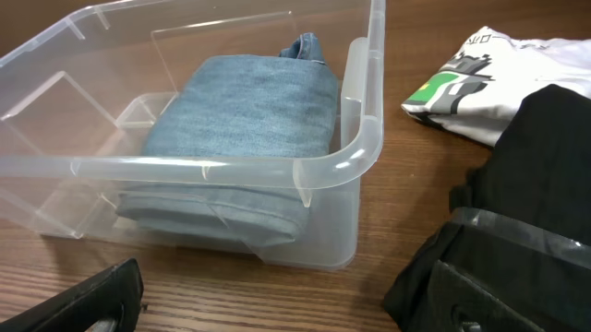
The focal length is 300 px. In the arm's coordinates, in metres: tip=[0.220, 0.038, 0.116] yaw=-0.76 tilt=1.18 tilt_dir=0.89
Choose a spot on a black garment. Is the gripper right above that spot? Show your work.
Black garment: at (530, 184)
Going straight down, the gripper lands: below the picture
Offset right in the picture: about 0.130 m
Offset up in the picture: about 0.074 m
Picture right, in the arm's axes = (cos(yaw), sin(yaw)) = (cos(-0.76), sin(-0.76)) = (0.725, -0.689)
Picture up, in the arm's axes = (-sin(yaw), cos(yaw)) = (0.689, 0.725)
Move = offset right * picture right + offset up * picture up = 0.130 * (0.725, -0.689) + 0.074 * (0.689, 0.725) = (0.145, -0.036) m
Target = tip + move = (0.220, 0.038) + (0.145, -0.036) = (0.365, 0.002) m
Length of the move = sqrt(0.145^2 + (-0.036)^2) = 0.149 m
Lined up (within 0.02 m)? 0.149 >= 0.02, so no
